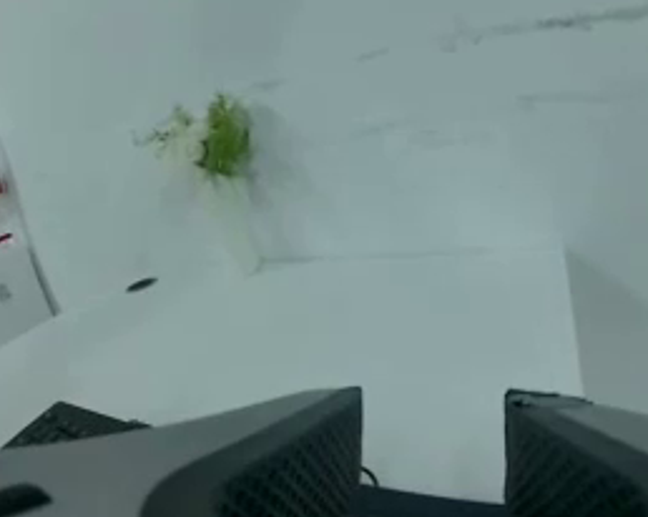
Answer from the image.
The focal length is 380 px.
### What's the camera depth reading for the point at column 141, row 224? (in centimetres)
93.3

### Out of the point at column 420, row 179 and the point at column 310, row 267, which is closer in?
point at column 420, row 179

### Depth estimate for the point at column 275, row 360, please. (in centimetres)
44.6

